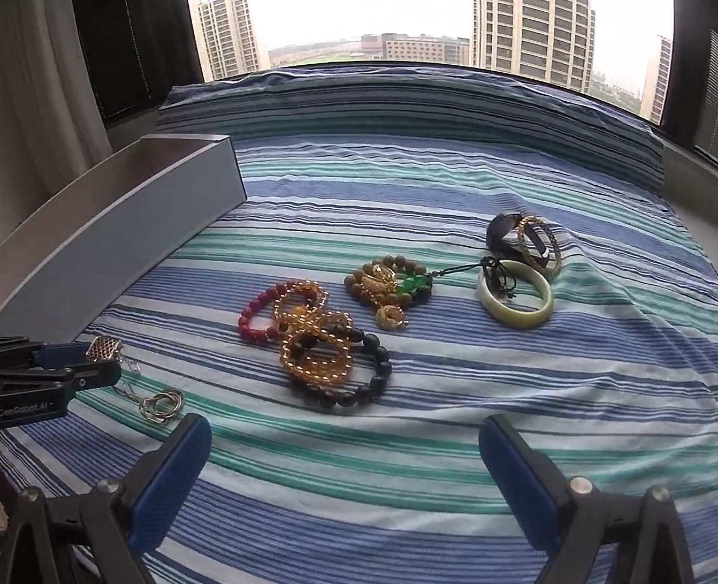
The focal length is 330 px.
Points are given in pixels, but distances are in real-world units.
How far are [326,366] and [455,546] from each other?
157 mm

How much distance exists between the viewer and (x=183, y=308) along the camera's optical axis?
296 mm

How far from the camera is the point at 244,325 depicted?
0.27 meters

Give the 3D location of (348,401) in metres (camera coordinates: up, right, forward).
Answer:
(-0.074, -0.007, 0.215)

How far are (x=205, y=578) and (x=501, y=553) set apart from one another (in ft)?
0.61

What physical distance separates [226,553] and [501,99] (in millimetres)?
736

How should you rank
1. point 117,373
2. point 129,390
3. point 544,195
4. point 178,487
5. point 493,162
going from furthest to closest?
point 493,162 > point 544,195 > point 129,390 > point 117,373 > point 178,487

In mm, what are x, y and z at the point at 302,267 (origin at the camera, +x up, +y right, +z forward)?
(24, -57, 326)

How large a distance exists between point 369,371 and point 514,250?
19.6 cm

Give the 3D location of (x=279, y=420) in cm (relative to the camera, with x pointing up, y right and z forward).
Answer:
(-8.9, -5.5, 21.1)

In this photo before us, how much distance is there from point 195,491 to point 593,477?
0.28 meters

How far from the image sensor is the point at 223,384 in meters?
0.24

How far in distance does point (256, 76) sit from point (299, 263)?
0.55 m

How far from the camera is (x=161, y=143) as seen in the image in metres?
0.45

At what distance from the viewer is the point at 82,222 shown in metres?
0.45

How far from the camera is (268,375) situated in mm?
241

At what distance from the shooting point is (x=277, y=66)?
2.276 feet

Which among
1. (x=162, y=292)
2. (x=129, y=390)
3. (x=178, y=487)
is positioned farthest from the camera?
(x=162, y=292)

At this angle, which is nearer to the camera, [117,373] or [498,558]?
[498,558]

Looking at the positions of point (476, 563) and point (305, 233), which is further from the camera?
point (305, 233)

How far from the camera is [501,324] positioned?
0.26 meters

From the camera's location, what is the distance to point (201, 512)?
164 millimetres

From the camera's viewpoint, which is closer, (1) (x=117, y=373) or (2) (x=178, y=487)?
(2) (x=178, y=487)
